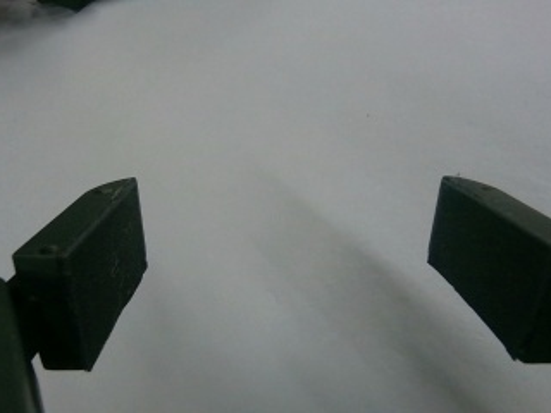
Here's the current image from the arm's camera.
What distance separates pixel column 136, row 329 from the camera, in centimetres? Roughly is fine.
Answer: Close to 14 cm.
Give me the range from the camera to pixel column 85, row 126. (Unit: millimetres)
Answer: Estimated at 204 mm.
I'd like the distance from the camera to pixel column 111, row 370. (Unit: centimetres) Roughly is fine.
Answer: Around 14 cm.
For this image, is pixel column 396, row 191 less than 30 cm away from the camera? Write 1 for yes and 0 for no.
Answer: 1
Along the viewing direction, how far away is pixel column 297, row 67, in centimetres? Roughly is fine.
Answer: Depth: 19 cm.
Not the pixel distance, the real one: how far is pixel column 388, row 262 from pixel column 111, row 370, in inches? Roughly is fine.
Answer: Best guess: 4 in.
